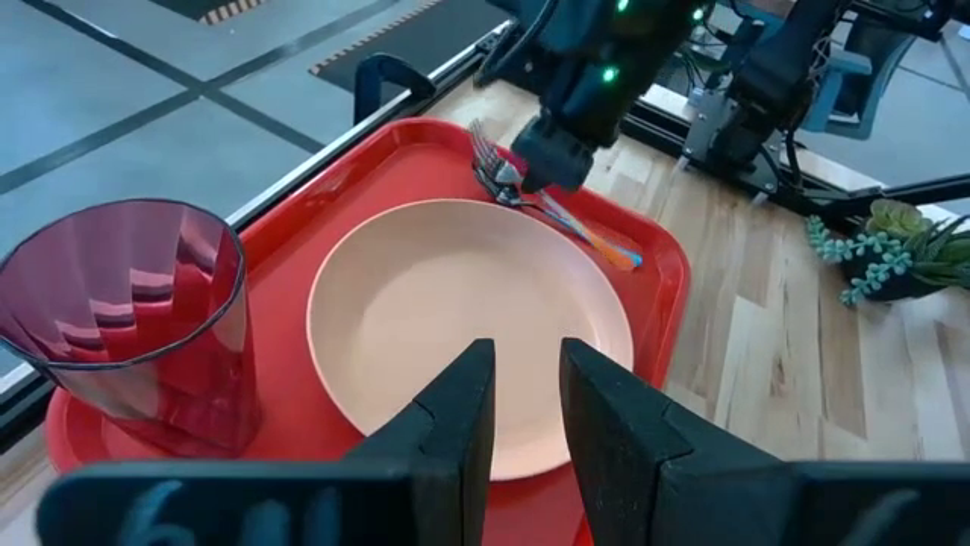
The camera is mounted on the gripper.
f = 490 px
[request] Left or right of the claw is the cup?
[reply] left
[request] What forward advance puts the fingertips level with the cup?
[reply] roughly 133 millimetres
